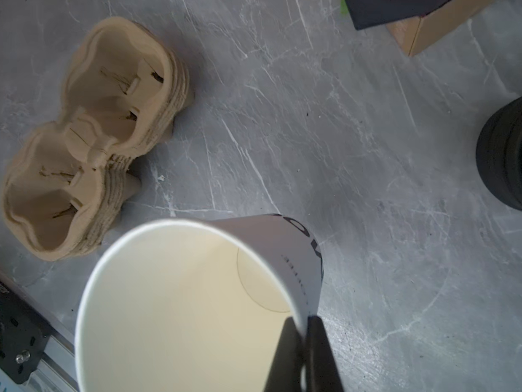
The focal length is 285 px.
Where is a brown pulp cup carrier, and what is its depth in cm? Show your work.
Location: (94, 138)
Edges: (29, 251), (155, 38)
Size in pixels = √((155 − 29)² + (251 − 38)²) = 247 px
True size ≈ 21.1 cm
Distance from the camera = focal length × true size / size in pixels = 285 × 21.1 / 247 = 24.3 cm
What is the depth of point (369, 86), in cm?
26.6
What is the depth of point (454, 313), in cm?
24.0
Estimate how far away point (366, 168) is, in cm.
26.3
